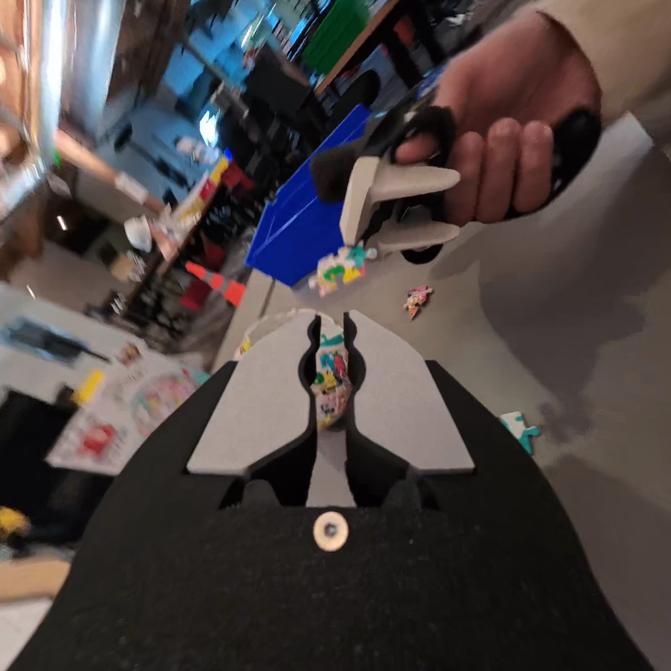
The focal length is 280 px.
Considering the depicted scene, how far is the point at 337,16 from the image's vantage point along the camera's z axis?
1.187m

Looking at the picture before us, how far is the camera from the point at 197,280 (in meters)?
4.376

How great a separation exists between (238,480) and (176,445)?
19 mm

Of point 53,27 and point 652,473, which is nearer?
point 652,473

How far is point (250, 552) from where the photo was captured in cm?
4.6

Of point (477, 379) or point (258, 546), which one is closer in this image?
point (258, 546)

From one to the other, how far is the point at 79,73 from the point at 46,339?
185.19 inches

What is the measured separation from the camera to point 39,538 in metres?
1.264

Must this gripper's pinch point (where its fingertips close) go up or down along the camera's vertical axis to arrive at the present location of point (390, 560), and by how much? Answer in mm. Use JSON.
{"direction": "down", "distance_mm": 46}

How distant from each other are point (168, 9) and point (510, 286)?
750.4cm

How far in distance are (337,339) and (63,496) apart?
181.5 centimetres

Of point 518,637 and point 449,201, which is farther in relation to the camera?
point 449,201

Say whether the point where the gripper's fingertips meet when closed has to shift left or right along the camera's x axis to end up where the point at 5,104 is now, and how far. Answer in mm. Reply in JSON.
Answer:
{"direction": "left", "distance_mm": 4608}

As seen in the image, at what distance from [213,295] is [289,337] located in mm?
4467

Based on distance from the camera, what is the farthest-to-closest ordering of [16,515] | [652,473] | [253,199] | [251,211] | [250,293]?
1. [251,211]
2. [253,199]
3. [16,515]
4. [250,293]
5. [652,473]

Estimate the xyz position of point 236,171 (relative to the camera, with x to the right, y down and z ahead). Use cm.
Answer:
(-94.5, -157.1, 269.5)

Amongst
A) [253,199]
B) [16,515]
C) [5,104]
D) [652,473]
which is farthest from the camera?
[5,104]

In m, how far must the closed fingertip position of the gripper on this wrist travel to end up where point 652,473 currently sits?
0.184

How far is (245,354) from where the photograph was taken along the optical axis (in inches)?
3.85

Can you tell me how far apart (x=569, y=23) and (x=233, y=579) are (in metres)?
0.284

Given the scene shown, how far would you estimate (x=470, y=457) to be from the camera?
0.214ft

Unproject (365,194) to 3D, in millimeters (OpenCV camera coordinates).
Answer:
(16, -76, 152)

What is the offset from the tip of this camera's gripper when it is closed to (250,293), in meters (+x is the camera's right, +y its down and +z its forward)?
(-0.232, -0.106, 0.625)

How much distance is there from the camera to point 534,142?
6.22 inches

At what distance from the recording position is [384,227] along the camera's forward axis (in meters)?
0.181

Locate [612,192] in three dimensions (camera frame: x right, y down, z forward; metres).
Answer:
(0.219, -0.113, 0.223)

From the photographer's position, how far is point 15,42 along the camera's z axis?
3321 mm
